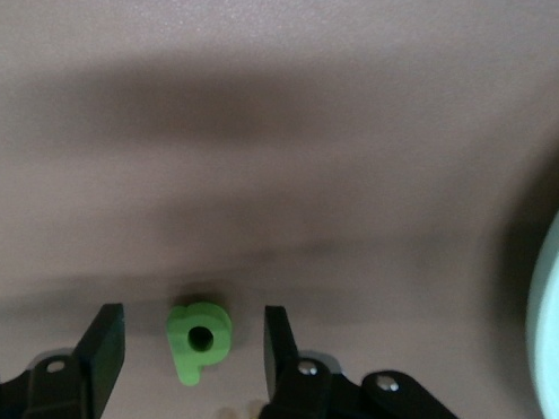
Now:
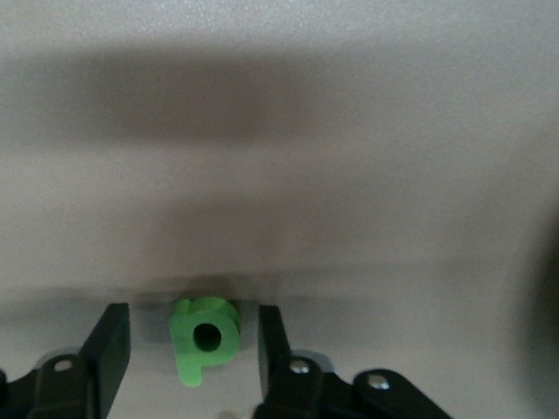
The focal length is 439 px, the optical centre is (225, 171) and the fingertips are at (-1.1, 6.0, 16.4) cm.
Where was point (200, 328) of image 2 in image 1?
[194, 330]
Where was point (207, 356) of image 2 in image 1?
[202, 356]
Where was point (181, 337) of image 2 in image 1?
[176, 339]
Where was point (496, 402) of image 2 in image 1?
[470, 379]
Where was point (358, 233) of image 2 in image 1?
[340, 228]
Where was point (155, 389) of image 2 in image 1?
[156, 387]
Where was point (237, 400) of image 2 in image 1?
[235, 397]
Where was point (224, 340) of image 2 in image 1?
[216, 341]
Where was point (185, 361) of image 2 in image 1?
[182, 362]
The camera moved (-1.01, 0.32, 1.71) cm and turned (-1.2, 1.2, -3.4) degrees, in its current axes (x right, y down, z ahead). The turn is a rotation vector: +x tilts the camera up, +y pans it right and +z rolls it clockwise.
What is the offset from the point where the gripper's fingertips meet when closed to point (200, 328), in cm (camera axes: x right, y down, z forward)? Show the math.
In image 1: (194, 330)
Lens distortion: small
Without the rotation = (194, 330) rotated by (1.2, -1.2, 3.4) degrees = (176, 318)
Shift in x = 176 - 200 = -24 px
Pixels from centre = 176 - 225 = -49 px
Depth = (focal length × move right - pixels from centre × move ahead) / shift = (439 × (-1.01) - (-49) × 1.71) / (-24) = (-443.39 - (-83.79)) / (-24) = -359.6 / (-24) = 15.0 cm
Right of the camera = (x - centre x) × depth / focal length = (200 - 225) × 15.0 / 439 = -0.9 cm
Down from the camera = (y - centre y) × depth / focal length = (328 - 171) × 15.0 / 439 = 5.4 cm
Offset = (right, down, depth) - fingertips = (-0.9, 5.4, 15.0) - (-1.1, 6.0, 16.4) = (0.2, -0.6, -1.4) cm
If I closed now, would that point be between the fingertips? yes
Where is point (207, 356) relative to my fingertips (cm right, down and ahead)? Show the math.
In image 1: (202, 356)
Lens distortion: small
Without the rotation = (202, 356) rotated by (1.2, -1.2, 3.4) degrees = (182, 344)
Shift in x = 182 - 207 = -25 px
Pixels from centre = 182 - 225 = -43 px
Depth = (focal length × move right - pixels from centre × move ahead) / shift = (439 × (-1.01) - (-43) × 1.71) / (-25) = (-443.39 - (-73.53)) / (-25) = -369.86 / (-25) = 14.8 cm
Right of the camera = (x - centre x) × depth / focal length = (207 - 225) × 14.8 / 439 = -0.6 cm
Down from the camera = (y - centre y) × depth / focal length = (356 - 171) × 14.8 / 439 = 6.2 cm
Offset = (right, down, depth) - fingertips = (-0.6, 6.2, 14.8) - (-1.1, 6.0, 16.4) = (0.5, 0.2, -1.6) cm
If I closed now, would that point be between the fingertips? yes
